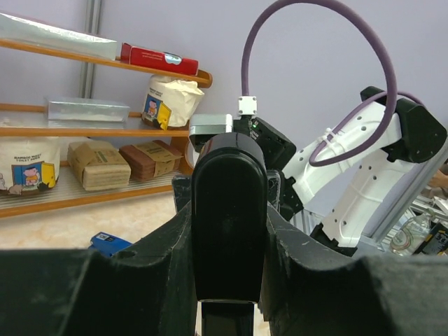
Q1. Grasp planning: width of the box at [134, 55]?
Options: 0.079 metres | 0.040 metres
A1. 0.040 metres

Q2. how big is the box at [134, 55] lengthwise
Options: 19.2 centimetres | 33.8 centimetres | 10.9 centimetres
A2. 19.2 centimetres

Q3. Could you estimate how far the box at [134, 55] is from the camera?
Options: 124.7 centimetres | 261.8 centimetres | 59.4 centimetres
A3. 59.4 centimetres

